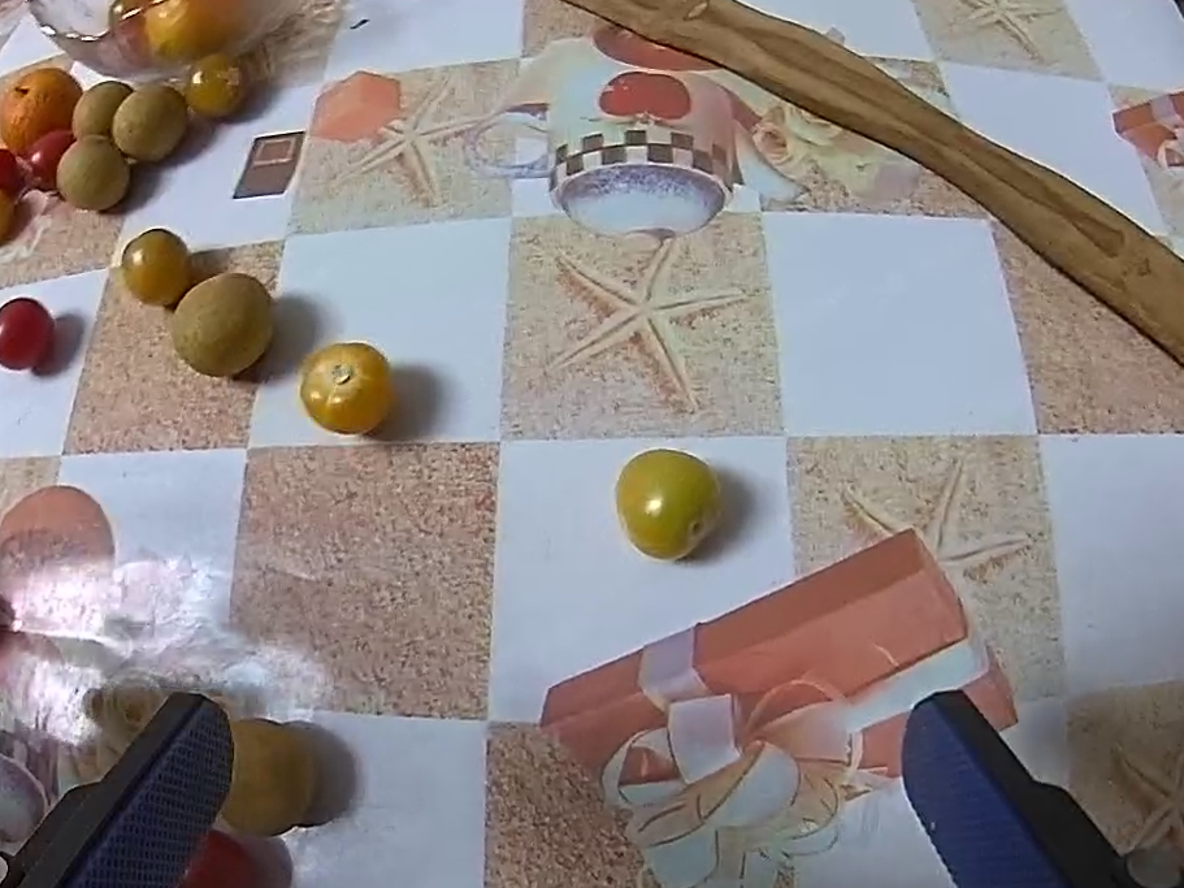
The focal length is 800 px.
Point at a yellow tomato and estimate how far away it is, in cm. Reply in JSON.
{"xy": [667, 502], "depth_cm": 16.0}
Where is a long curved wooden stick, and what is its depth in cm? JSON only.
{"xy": [844, 104], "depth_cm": 19.7}
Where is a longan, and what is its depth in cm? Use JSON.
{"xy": [273, 776], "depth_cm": 15.1}
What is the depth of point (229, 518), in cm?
18.9
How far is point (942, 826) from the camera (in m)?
0.092
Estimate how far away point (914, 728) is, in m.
0.104
